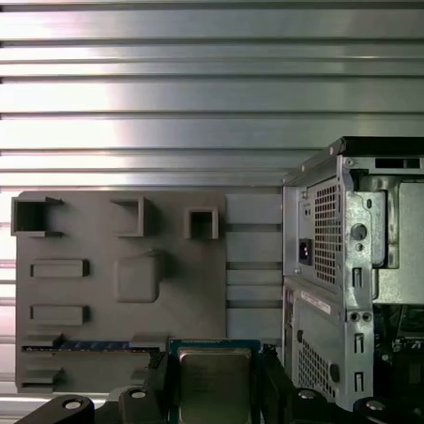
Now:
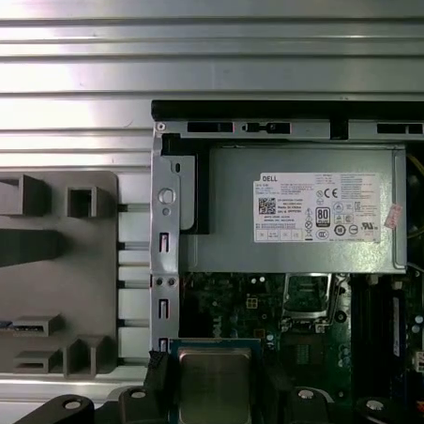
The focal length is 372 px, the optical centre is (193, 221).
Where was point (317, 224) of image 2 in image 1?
out of view
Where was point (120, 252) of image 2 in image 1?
[228, 272]
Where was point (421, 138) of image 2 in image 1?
out of view
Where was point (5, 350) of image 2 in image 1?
[113, 370]
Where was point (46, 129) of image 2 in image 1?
[151, 149]
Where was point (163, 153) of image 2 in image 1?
[355, 189]
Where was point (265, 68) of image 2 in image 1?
[371, 89]
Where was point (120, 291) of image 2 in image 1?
[228, 311]
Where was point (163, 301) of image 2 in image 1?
[358, 335]
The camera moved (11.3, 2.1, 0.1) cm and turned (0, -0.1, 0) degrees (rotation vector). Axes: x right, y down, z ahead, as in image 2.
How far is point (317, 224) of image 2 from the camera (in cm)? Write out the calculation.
In image 1: out of view, so can't triangulate
Estimated depth ≈ 22.6 cm
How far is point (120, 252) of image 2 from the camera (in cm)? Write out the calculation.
In image 1: (228, 272)
Lens distortion: small
With the camera's turn undone = (228, 272) rotated by (0, 0.1, 0) degrees = (229, 272)
Parallax in x = 229 - 120 = 109 px
Pixels from centre = 229 - 193 = 36 px
Depth = (focal length · move right - pixels from centre · move ahead) / parallax = (372 · 11.3 - 36 · 0.1) / 109 = (4203.6 - 3.6) / 109 = 4200 / 109 = 38.5 cm
